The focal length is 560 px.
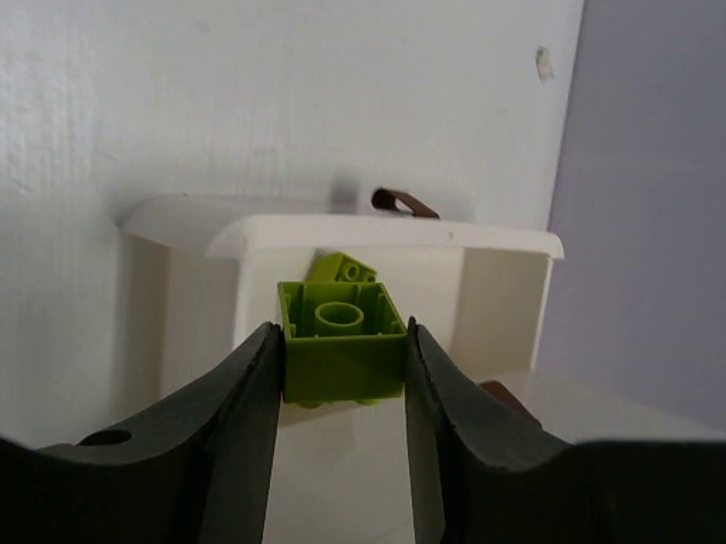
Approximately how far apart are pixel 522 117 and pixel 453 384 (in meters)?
0.393

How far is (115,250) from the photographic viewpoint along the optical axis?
0.244 meters

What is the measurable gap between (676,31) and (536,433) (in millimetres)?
471

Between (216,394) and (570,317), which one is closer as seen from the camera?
(216,394)

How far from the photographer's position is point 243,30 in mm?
267

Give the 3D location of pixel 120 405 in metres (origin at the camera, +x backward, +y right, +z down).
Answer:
(-0.258, -0.113, 0.062)

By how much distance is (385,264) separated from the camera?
1.206ft

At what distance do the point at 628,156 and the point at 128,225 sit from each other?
400 millimetres

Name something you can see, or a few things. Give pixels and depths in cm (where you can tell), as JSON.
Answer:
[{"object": "open white drawer", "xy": [517, 294], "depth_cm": 38.4}, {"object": "dark brown knob", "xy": [404, 202]}]

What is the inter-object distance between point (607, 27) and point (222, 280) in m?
0.427

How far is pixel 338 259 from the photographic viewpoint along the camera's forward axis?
30.2 centimetres

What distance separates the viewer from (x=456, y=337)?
422mm

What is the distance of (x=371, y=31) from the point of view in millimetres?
322

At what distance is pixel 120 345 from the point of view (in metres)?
0.254

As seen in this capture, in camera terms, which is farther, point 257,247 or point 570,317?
point 570,317

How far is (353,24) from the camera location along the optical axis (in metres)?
0.312

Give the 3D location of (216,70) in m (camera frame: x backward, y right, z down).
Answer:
(-0.262, -0.069, -0.095)

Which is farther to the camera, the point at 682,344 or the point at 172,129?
the point at 682,344
